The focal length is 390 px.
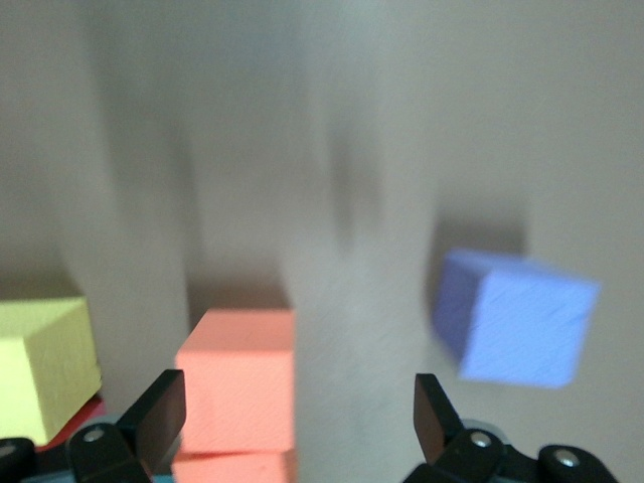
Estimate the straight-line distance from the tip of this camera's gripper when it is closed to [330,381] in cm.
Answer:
11.4

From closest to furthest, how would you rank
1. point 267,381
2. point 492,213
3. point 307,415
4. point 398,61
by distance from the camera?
1. point 267,381
2. point 398,61
3. point 492,213
4. point 307,415

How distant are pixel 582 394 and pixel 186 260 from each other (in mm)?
297

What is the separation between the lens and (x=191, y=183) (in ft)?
0.786

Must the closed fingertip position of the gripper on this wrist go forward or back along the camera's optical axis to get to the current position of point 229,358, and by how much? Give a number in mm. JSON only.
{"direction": "forward", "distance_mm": 24}

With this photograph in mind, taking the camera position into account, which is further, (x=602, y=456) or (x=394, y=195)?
(x=602, y=456)

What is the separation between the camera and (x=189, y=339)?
207 mm

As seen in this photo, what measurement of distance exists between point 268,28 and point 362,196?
4.42 inches

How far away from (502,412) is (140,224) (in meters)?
0.283

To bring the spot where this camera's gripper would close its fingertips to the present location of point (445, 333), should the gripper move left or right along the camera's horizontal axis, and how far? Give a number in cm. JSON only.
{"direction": "right", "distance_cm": 8.6}

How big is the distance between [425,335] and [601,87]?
0.191 metres

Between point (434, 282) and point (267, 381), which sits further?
point (434, 282)

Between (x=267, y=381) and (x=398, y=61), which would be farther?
(x=398, y=61)

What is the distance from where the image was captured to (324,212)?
247mm

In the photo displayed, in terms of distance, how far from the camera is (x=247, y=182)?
241 mm

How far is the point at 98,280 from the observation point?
0.250 metres

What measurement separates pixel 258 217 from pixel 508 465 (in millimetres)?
187

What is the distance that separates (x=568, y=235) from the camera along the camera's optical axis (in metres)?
0.258

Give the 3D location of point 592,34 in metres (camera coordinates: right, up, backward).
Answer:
(0.160, 0.126, -0.232)

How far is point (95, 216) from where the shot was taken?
0.241 meters

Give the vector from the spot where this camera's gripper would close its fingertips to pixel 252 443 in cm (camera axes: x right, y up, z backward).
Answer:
(-2.7, -3.9, -3.4)

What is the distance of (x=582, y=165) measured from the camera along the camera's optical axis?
0.248 meters

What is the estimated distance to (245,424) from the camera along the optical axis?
0.196 metres

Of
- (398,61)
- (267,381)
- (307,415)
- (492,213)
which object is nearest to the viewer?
(267,381)

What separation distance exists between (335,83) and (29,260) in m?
0.221

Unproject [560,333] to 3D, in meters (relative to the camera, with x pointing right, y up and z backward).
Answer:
(0.125, -0.047, -0.205)

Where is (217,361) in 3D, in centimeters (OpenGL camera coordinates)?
(-5.2, -5.6, -18.9)
